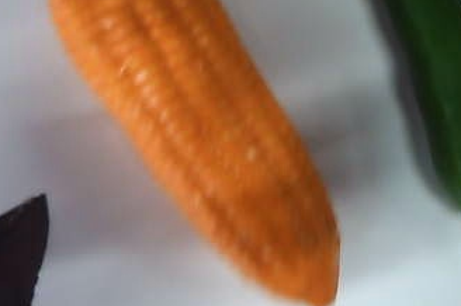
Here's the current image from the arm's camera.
Q1. What is the up/down distance the TCP must travel in the tool frame to align with the corn at pixel (189,101) in cm? Digits only. Use signs: + is down.
A1. -0.6

Q2. lateral offset of the corn at pixel (189,101) from the gripper fingers in cm? Digits only. Use signs: + is right.
A2. -2.1

Q3. Advance the TCP 3 centimeters along its approach direction: would it remain short of the corn at pixel (189,101)?
A3. Yes.

